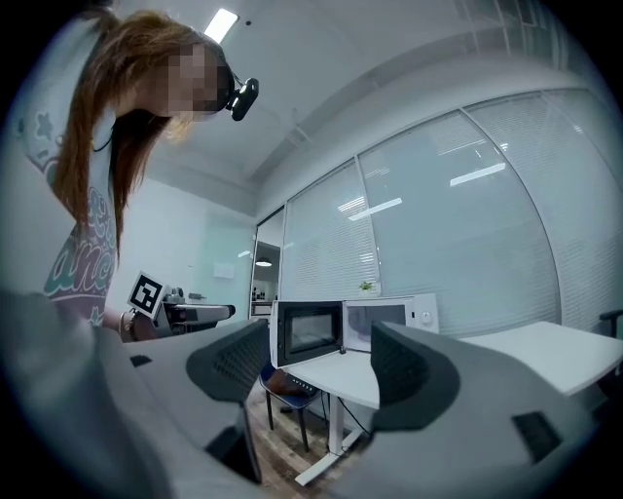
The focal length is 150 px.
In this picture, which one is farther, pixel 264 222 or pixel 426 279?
pixel 264 222

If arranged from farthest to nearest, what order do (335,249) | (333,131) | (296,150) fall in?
1. (296,150)
2. (333,131)
3. (335,249)

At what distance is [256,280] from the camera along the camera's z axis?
7.488ft

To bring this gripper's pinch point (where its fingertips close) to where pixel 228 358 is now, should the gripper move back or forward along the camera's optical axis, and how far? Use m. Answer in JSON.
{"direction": "back", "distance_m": 0.053}

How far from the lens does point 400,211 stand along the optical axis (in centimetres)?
88.8

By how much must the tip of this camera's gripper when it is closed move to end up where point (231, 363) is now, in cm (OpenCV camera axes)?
(-3.3, 0.1, -5.2)

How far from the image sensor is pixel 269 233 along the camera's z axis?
2.38 meters

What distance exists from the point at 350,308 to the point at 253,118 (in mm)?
2691

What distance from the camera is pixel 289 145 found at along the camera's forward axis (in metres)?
2.19

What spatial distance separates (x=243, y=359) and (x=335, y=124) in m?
2.38

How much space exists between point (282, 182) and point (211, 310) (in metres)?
2.29

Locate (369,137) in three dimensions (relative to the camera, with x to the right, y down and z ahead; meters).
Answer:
(0.545, -1.097, 1.191)

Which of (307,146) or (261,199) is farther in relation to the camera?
(261,199)

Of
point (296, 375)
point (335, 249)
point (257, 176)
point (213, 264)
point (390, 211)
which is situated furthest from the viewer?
point (257, 176)

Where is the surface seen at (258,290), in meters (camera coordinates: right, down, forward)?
(-0.901, 0.672, 2.260)

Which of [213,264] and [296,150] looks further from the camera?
[296,150]

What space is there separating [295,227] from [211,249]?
134.6 cm

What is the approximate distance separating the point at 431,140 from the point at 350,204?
835 millimetres

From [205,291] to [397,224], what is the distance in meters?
2.32

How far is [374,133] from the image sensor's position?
116.2cm

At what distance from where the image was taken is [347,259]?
1.11 m

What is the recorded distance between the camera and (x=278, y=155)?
7.736ft

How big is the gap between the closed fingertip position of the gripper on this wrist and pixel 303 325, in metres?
0.49

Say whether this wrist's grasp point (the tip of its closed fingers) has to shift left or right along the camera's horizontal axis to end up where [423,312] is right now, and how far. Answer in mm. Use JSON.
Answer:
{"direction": "right", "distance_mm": 401}

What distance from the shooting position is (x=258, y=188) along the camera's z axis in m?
2.82

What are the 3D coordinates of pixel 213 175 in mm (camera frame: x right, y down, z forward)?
(-1808, -1329, 2191)

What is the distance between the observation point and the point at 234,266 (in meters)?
2.10
